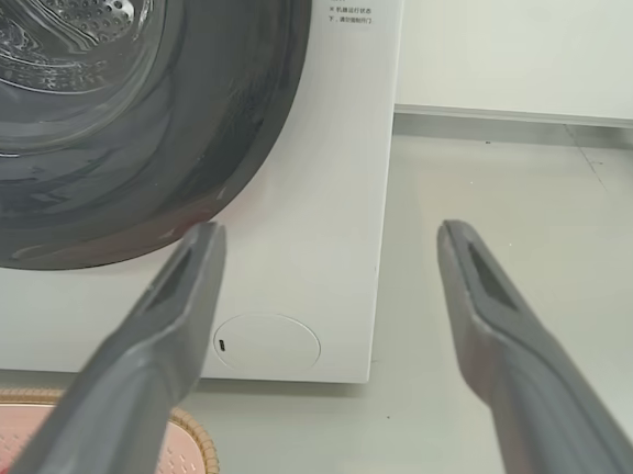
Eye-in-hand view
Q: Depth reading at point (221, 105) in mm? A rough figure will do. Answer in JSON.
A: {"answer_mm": 406}
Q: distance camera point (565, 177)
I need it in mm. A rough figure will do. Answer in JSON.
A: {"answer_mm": 1088}
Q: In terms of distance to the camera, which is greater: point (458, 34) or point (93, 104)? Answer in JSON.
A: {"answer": "point (458, 34)"}
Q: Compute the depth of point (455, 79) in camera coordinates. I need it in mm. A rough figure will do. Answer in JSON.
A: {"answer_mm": 1028}
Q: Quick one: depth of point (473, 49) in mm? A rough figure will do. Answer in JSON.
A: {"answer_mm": 991}
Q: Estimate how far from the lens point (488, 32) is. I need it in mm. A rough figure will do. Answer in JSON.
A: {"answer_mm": 969}
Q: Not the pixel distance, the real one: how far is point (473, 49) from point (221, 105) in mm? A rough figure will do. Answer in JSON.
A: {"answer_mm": 736}
